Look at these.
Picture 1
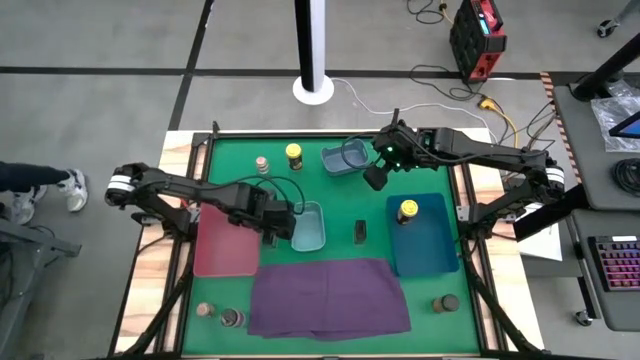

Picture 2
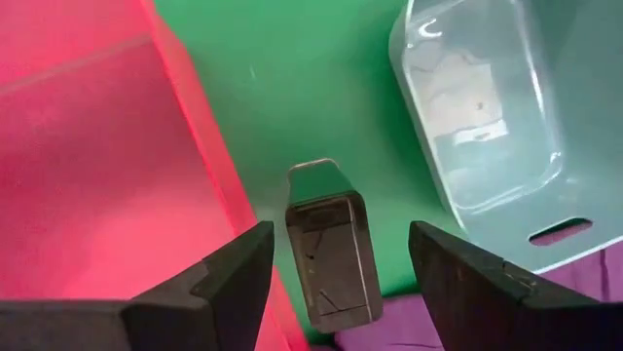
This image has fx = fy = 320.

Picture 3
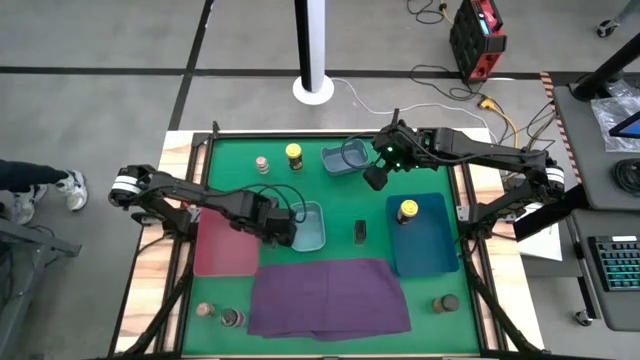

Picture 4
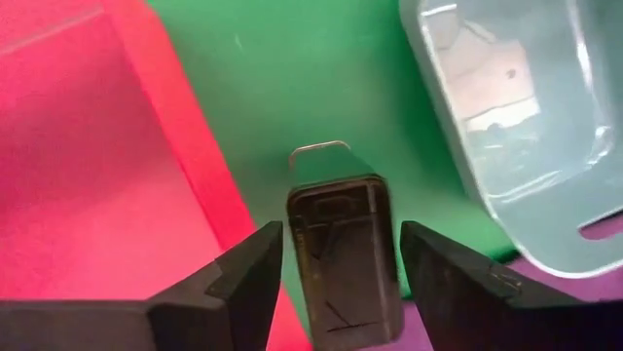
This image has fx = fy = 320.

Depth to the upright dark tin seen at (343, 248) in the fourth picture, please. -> About 10.9 cm.
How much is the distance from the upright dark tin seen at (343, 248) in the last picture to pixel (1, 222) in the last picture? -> About 18.6 cm.
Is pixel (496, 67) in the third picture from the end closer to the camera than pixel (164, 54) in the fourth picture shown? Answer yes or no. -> No.
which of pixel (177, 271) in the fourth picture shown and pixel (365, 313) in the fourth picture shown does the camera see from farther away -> Pixel (177, 271) in the fourth picture shown.
